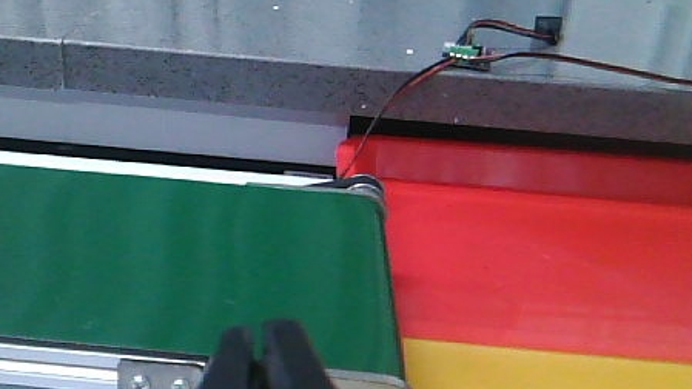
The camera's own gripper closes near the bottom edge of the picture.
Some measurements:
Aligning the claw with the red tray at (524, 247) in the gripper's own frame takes 176 millimeters to the right and 154 millimeters down.
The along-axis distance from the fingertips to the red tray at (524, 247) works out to 367 millimeters.
